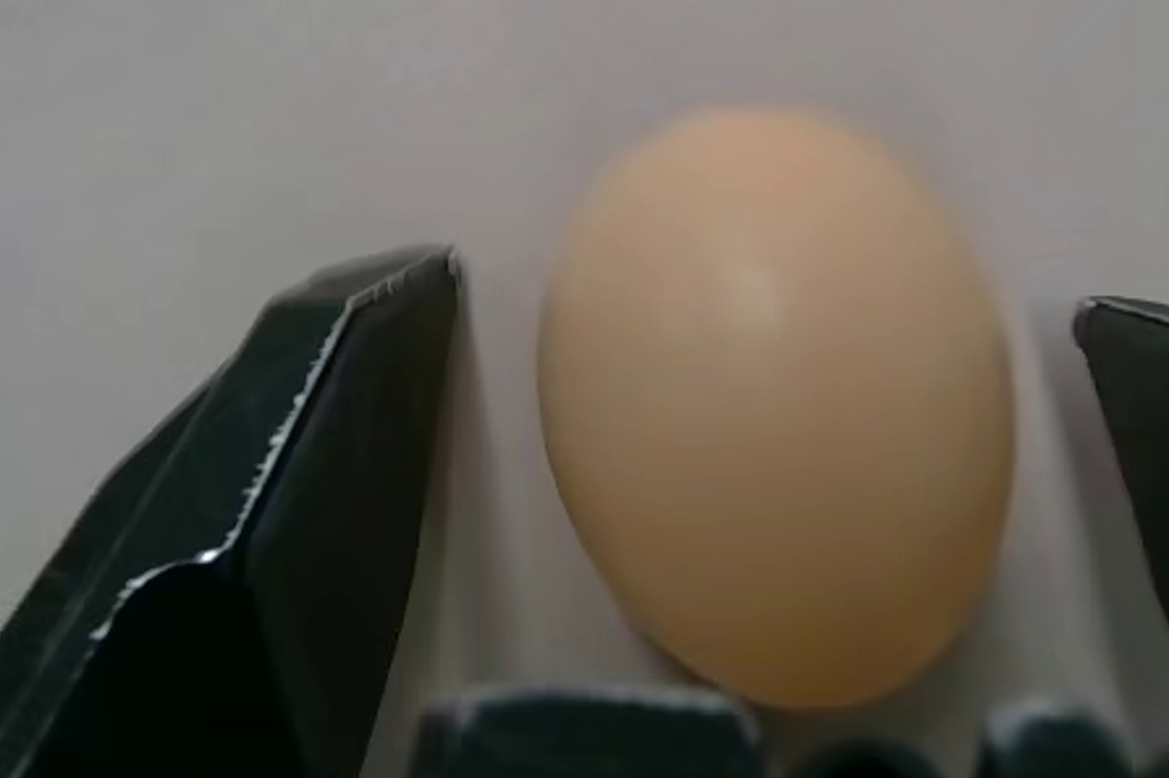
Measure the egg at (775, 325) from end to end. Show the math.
Actual span ≈ 4.9 cm
Opposite edges: (775, 111), (775, 705)
Apparent span = 705 - 111 = 594 px
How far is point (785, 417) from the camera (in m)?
0.075
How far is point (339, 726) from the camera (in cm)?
6.7
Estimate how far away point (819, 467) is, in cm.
7.5
